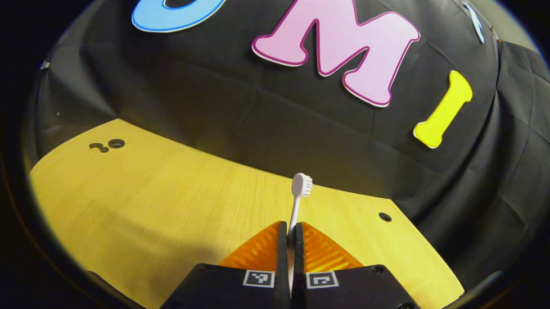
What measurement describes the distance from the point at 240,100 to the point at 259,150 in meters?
0.151

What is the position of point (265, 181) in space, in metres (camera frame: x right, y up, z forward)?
(-0.026, -0.078, 0.450)

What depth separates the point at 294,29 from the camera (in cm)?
28.9

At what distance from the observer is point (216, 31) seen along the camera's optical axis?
0.290 meters

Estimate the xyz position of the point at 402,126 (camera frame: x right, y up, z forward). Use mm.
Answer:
(352, 86, 402)

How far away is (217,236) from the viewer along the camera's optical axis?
255 millimetres

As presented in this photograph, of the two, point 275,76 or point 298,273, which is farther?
point 275,76

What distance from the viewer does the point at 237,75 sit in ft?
1.144

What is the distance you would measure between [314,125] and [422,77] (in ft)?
1.158

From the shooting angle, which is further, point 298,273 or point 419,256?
point 419,256

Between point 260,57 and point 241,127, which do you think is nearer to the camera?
point 260,57

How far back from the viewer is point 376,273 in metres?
0.059

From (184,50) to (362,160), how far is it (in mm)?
564

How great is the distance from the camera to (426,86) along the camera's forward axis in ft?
1.093

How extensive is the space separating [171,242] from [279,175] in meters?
0.350

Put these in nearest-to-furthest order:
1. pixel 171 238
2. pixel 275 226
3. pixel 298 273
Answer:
pixel 298 273 → pixel 275 226 → pixel 171 238

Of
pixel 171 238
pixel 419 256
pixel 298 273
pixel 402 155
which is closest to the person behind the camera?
pixel 298 273

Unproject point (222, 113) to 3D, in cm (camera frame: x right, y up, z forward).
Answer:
(-12.5, 10.6, 40.0)

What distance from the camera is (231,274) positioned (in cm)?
6.7

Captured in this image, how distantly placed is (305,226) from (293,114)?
31.5cm

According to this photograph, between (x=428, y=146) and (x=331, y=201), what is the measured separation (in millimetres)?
392

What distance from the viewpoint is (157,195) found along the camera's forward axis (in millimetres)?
275

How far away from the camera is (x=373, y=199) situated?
1.772 ft
